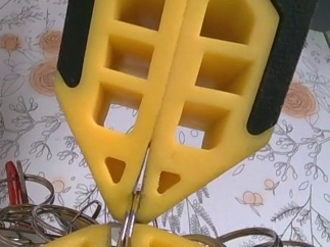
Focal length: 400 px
est. distance the spot at 308,14 to the spot at 290,136 (mm): 256
camera proximity the spot at 290,136 vs the spot at 308,14: spot at 308,14
the spot at 200,207 vs the spot at 137,1 farther: spot at 200,207
the spot at 229,134 distance from the spot at 200,207 (mm): 197
the spot at 154,203 depth estimate (mm): 94
the spot at 229,134 depth from viewpoint (mm): 91
lens-to-spot at 221,117 distance (mm): 94
